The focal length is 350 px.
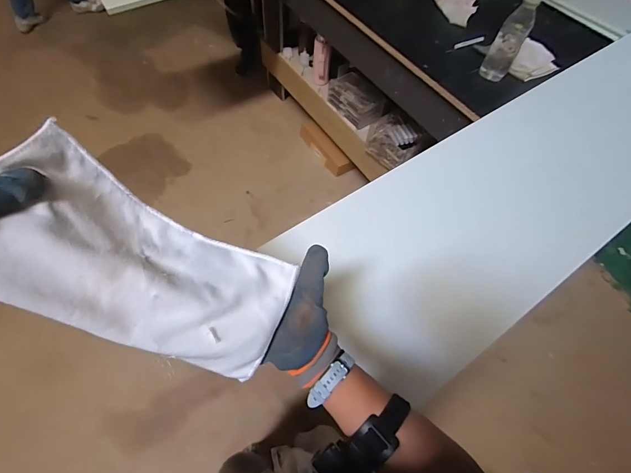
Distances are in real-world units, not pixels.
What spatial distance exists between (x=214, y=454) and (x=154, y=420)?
263 millimetres

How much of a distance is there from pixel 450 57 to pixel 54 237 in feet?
3.67

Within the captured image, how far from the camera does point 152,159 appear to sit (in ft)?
5.81

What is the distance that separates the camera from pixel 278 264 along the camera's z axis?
391 mm

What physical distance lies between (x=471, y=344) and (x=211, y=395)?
959 millimetres

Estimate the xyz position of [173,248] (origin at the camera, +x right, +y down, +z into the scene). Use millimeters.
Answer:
(-147, 12, 350)

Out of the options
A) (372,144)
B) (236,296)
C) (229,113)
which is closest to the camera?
(236,296)

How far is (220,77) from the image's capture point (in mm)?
2111

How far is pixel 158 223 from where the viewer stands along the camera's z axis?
0.35 m

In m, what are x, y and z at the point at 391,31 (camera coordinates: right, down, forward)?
(0.244, -0.662, 1.120)

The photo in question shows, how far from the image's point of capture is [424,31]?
110.4cm

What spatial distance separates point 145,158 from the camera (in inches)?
69.81

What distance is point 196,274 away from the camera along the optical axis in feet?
1.15

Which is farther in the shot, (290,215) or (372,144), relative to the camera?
(290,215)

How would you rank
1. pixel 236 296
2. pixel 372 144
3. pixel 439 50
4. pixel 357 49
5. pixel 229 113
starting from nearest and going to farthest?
pixel 236 296 < pixel 439 50 < pixel 357 49 < pixel 372 144 < pixel 229 113

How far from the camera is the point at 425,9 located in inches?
45.11

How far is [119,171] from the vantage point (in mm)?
1718

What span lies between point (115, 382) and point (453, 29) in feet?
5.65

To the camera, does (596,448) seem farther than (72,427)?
Yes

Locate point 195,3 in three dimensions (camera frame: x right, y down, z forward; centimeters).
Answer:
(-76.6, -149.0, 215.3)

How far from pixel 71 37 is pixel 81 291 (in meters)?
2.68

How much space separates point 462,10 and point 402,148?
46.8 cm

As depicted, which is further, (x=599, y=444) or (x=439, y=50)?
(x=599, y=444)
